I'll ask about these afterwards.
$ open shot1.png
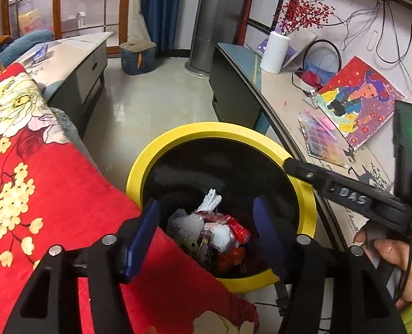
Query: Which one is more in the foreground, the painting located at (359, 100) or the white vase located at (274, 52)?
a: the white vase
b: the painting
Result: b
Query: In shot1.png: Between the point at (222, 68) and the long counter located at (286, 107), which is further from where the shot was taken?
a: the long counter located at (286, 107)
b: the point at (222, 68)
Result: b
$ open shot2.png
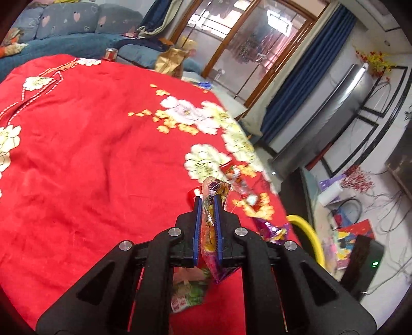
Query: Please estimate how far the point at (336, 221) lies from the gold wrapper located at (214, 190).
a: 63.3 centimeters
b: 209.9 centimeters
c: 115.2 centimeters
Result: c
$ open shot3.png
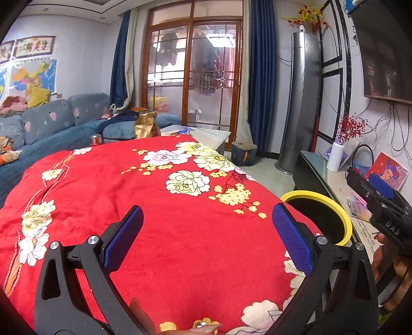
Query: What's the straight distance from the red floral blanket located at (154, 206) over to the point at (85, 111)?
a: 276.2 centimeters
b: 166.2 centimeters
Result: a
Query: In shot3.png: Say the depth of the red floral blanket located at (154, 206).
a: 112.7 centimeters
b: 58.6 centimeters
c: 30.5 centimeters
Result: c
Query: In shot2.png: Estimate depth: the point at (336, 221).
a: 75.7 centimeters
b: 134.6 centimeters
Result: a
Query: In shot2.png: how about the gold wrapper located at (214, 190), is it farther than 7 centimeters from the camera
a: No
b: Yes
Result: b
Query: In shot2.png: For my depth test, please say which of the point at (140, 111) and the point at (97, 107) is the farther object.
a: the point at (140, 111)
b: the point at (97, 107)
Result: a
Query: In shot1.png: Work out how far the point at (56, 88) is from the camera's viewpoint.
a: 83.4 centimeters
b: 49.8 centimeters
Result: b
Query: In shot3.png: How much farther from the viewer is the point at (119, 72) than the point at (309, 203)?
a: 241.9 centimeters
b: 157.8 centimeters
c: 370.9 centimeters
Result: b
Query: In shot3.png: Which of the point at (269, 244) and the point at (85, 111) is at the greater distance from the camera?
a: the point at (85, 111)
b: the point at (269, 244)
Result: a
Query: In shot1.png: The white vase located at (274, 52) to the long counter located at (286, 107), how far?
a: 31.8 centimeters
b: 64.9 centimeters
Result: a
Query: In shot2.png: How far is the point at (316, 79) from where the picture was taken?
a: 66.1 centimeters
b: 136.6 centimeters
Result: b
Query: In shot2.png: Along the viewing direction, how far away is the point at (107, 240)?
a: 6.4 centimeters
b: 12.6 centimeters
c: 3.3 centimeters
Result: b
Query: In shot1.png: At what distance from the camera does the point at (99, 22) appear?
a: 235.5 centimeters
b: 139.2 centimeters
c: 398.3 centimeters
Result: b
